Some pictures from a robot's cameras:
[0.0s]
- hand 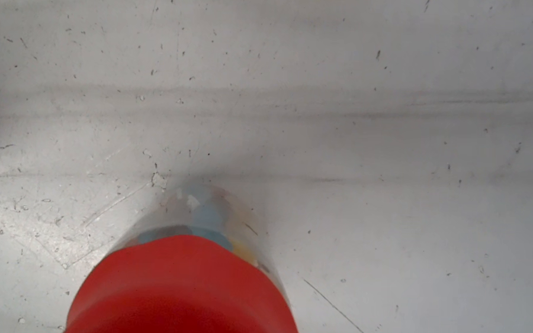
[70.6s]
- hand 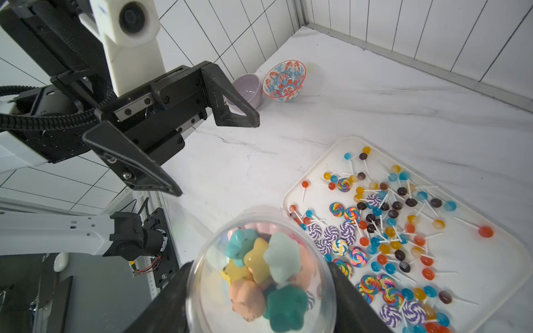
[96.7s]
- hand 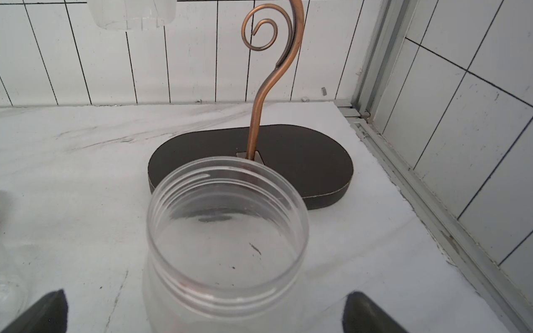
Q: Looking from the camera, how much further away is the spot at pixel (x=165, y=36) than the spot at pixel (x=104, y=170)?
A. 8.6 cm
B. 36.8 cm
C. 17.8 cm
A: A
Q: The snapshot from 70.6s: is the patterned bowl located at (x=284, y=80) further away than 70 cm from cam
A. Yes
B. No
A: B
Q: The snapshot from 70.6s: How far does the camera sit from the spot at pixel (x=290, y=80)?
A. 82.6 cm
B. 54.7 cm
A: B
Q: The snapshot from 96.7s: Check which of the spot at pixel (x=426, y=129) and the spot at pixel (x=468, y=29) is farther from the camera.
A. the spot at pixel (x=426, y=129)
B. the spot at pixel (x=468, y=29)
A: A
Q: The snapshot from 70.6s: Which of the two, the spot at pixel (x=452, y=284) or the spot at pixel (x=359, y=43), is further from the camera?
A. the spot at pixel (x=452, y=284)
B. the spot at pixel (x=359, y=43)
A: B
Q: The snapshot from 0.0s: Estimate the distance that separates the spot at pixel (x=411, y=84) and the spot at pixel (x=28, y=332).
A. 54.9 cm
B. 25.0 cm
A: B
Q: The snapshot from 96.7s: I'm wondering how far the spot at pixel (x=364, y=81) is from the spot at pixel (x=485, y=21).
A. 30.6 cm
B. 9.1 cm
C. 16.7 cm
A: C
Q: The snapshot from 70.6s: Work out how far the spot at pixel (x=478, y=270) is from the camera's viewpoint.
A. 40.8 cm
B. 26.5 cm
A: B
